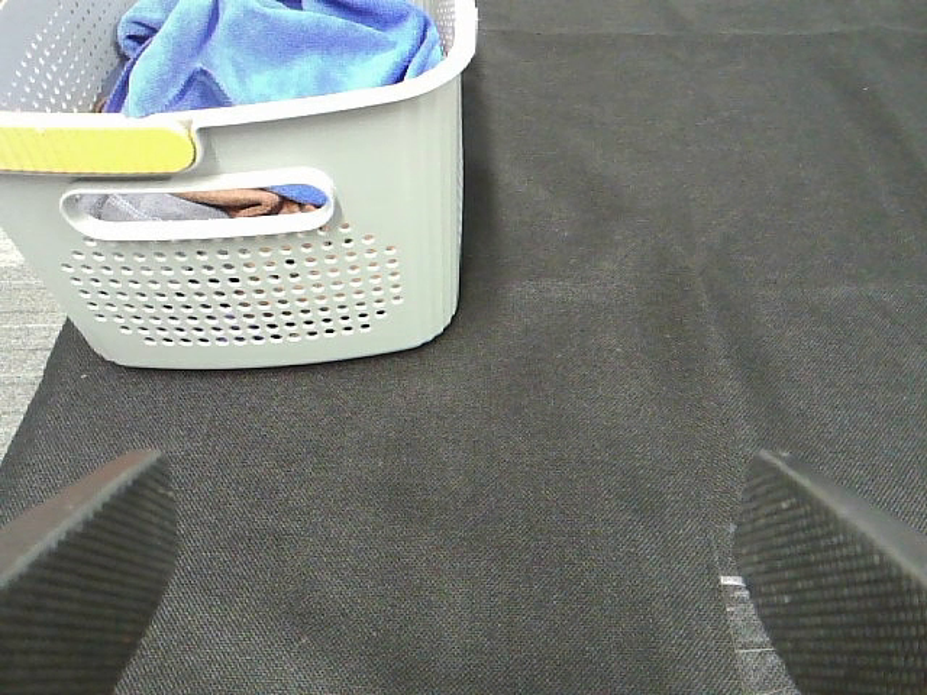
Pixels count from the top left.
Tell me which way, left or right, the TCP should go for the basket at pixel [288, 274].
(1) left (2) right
(1)
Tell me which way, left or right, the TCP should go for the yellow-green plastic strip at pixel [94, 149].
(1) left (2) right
(1)
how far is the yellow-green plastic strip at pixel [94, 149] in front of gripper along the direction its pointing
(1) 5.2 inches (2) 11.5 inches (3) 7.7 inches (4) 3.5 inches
(3)
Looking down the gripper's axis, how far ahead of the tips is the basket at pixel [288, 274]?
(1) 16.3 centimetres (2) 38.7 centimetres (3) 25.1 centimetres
(3)
